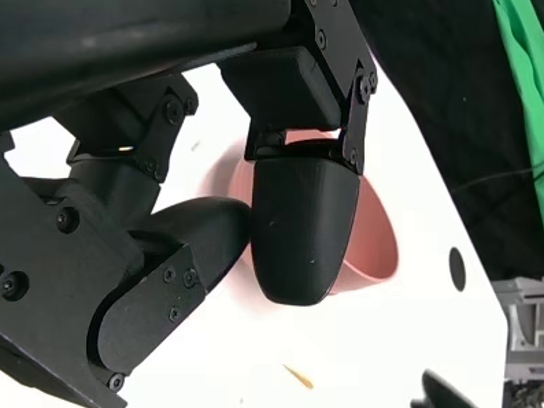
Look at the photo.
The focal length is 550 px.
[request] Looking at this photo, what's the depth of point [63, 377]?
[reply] About 88 mm.
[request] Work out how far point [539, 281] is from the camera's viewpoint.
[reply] The camera is 1089 mm from point [539, 281].
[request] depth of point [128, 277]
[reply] It's 99 mm away.
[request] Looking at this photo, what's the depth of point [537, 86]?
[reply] About 871 mm.
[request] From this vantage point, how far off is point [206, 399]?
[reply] Roughly 324 mm.
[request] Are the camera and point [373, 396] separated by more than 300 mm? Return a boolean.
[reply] true
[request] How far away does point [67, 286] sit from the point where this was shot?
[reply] About 87 mm.
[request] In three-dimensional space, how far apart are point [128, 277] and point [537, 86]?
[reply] roughly 926 mm
